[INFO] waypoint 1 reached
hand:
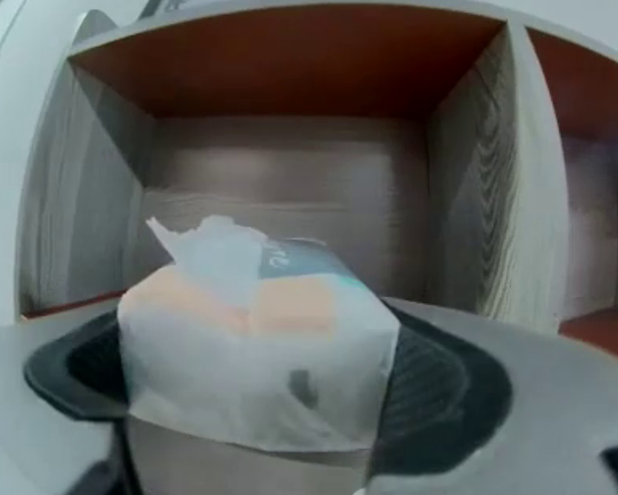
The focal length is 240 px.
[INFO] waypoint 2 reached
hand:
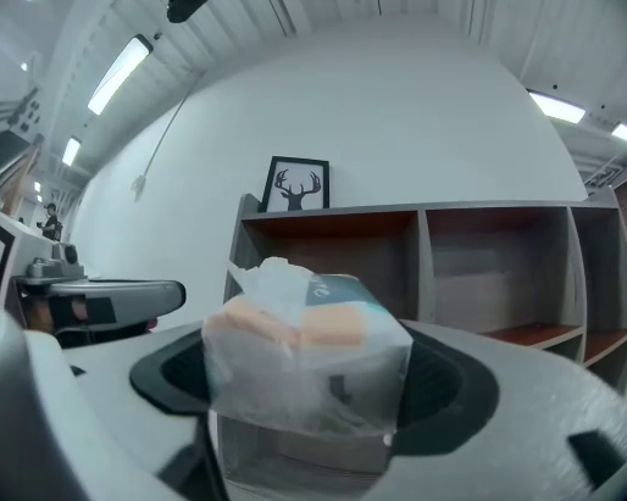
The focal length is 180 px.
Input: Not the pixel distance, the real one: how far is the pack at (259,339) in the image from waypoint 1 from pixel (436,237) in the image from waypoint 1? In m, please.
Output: 0.180 m
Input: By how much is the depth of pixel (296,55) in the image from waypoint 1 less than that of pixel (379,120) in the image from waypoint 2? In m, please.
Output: 0.329 m
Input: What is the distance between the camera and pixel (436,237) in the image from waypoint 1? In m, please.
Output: 0.206 m
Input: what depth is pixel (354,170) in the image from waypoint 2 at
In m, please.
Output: 0.440 m
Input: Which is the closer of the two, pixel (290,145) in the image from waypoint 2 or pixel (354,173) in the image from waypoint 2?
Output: pixel (354,173) in the image from waypoint 2
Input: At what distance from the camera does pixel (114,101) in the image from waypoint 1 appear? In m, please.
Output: 0.146 m
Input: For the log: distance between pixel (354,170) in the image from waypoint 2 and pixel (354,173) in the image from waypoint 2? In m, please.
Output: 0.012 m
